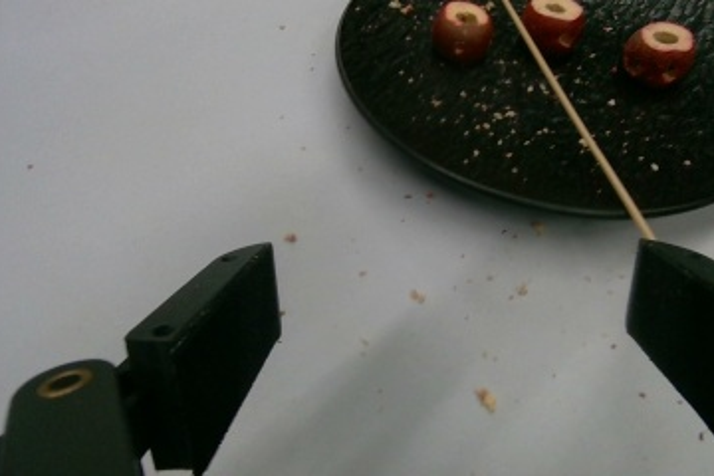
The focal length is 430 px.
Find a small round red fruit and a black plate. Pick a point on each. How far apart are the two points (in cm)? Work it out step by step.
Small round red fruit: at (463, 24), depth ≈ 20.3 cm
Black plate: at (693, 137), depth ≈ 18.4 cm
Offset across the image ≈ 11.3 cm
Depth offset = 20.3 - 18.4 = 1.9 cm
Straight-line distance = √(offset across the image² + depth offset²) = √(11.3² + 1.9²) = 11.5 cm
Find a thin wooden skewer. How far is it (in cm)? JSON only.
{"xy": [625, 203], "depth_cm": 15.2}
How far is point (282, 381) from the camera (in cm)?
13.8
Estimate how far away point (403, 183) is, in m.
0.18
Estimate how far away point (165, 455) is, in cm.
6.3
